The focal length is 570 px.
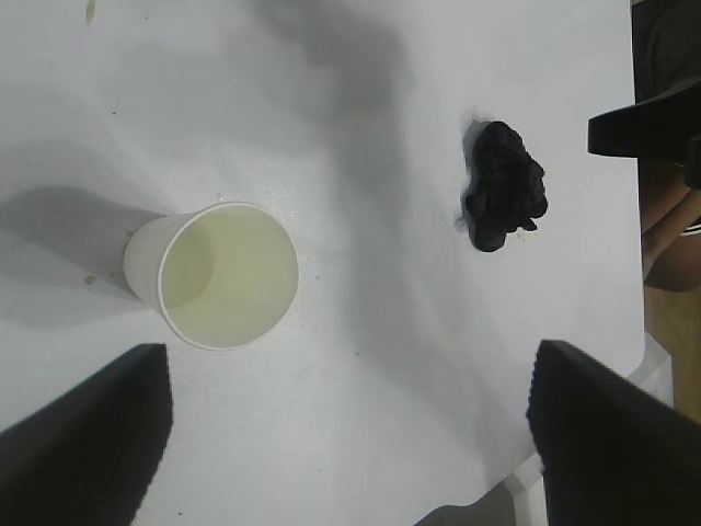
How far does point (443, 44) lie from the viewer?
17.74 inches

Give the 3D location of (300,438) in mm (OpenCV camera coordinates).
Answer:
(-39, 131, 389)

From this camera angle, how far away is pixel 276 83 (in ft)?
1.17

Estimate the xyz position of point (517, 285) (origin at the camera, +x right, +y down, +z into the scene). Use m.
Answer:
(0.153, 0.036, 0.542)

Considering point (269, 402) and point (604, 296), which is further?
point (604, 296)

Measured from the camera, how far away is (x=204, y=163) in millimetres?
328

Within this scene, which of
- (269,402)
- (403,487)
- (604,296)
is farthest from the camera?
(604,296)

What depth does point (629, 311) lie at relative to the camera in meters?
0.71

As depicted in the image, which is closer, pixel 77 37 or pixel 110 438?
pixel 110 438

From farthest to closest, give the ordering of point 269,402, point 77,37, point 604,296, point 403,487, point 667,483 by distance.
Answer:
point 604,296 → point 403,487 → point 269,402 → point 77,37 → point 667,483

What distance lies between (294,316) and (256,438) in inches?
3.21

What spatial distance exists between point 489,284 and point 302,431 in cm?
22.1

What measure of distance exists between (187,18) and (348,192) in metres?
0.15

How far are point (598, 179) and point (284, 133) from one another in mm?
411

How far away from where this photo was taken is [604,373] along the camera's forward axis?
4.09 inches

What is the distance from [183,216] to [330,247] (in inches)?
5.55

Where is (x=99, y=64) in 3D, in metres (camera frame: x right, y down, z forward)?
(-0.130, -0.093, 0.287)

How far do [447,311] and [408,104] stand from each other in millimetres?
175

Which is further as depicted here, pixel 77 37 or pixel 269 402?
pixel 269 402

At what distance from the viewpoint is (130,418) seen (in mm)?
102

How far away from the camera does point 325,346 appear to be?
0.40 m

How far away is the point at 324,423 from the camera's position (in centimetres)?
40.2

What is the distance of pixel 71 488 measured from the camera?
0.270 feet
